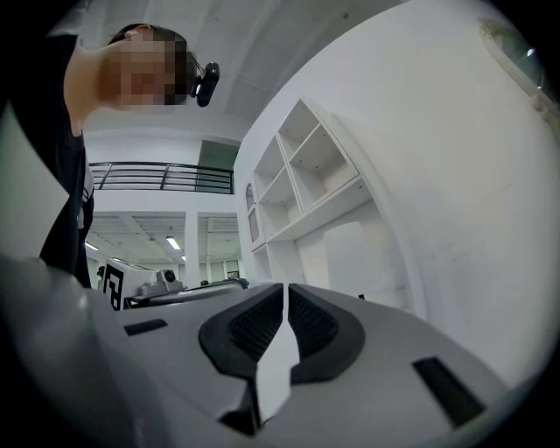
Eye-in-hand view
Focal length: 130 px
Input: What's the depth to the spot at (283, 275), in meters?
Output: 0.772 meters.
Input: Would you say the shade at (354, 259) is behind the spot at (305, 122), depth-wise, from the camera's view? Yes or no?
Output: No.
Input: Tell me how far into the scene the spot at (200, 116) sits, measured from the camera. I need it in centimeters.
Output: 300.4 centimeters.
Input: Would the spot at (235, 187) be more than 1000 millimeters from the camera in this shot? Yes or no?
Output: Yes.
